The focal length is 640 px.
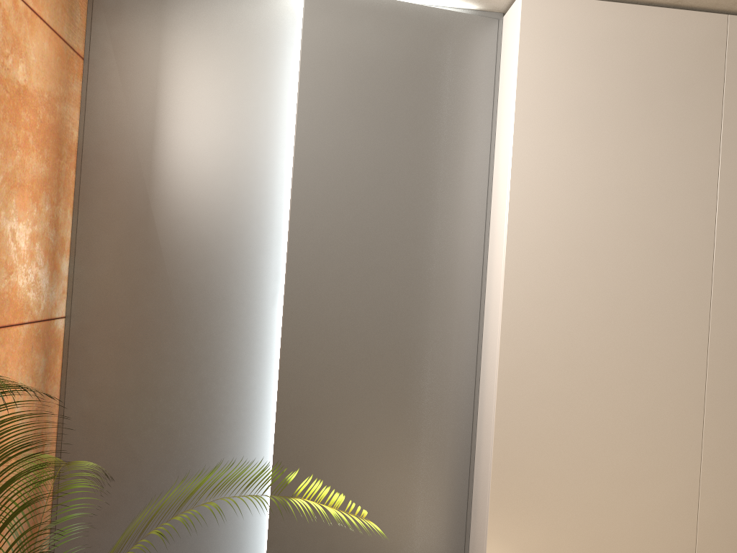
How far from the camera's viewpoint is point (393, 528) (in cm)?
244

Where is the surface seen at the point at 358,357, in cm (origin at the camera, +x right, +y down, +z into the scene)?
(-4, 30, 240)

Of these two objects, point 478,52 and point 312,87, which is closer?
point 312,87

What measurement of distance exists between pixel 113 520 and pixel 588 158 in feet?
7.31

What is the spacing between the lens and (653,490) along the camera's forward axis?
237cm

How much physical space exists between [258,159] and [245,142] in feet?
0.26

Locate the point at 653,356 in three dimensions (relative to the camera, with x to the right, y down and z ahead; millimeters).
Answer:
(1056, 295, 2367)

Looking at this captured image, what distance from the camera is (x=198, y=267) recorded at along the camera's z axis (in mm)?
2435

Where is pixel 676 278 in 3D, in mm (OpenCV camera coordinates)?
(1146, 7, 2377)

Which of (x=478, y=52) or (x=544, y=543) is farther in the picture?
(x=478, y=52)

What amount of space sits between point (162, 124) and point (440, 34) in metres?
1.12

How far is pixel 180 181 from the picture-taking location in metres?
2.43

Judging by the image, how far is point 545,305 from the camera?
7.65 feet

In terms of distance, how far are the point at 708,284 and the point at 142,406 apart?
218 centimetres

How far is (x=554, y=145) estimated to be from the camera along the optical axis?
2.34 meters

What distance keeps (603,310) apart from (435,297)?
62 cm

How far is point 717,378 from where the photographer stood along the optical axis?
7.84 ft

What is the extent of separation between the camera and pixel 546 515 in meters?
2.33

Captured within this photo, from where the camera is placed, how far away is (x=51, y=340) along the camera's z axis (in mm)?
2277

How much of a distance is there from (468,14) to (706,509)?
2.09 metres

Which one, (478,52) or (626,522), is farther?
(478,52)
